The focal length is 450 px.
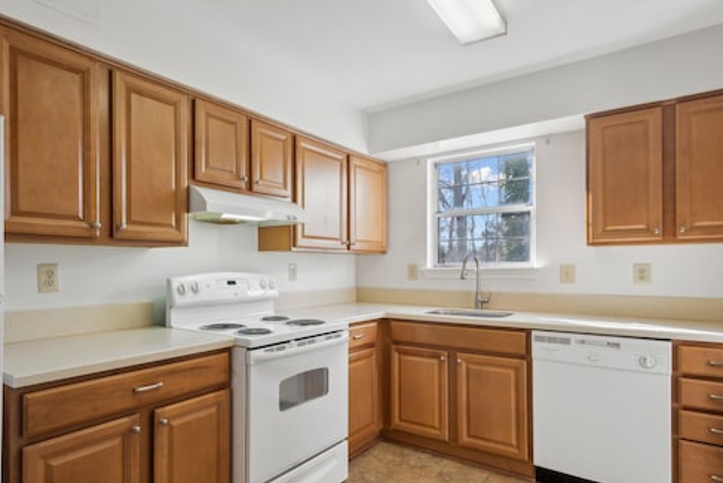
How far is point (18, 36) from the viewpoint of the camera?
5.25 ft

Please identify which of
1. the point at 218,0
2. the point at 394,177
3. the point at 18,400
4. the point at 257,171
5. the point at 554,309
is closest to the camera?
the point at 18,400

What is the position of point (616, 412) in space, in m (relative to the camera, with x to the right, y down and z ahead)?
(1.27, 0.86, 2.35)

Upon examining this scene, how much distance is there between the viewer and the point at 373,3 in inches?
87.0

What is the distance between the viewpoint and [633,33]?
8.49ft

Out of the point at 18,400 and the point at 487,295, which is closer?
the point at 18,400

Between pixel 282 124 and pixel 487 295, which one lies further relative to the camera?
pixel 487 295

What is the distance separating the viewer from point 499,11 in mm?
2311

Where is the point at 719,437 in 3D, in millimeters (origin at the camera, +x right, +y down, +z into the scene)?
(1606, 891, 2147)

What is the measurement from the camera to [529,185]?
333 cm

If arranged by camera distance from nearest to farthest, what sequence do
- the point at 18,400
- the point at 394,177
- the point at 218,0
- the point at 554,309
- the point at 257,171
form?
the point at 18,400, the point at 218,0, the point at 257,171, the point at 554,309, the point at 394,177

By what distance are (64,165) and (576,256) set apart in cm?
295

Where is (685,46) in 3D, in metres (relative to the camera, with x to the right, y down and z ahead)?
(1.69, -1.02, 2.60)

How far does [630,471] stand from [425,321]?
1.27 meters

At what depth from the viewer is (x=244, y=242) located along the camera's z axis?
113 inches

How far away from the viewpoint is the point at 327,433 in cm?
234

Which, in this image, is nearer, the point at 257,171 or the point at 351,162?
the point at 257,171

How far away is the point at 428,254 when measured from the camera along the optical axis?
3.66m

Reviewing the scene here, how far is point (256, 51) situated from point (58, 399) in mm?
2079

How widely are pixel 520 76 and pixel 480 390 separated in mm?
1975

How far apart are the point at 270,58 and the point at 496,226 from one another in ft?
6.44

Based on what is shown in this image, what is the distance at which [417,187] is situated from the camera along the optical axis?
3.76m

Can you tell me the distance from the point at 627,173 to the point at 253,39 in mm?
2208
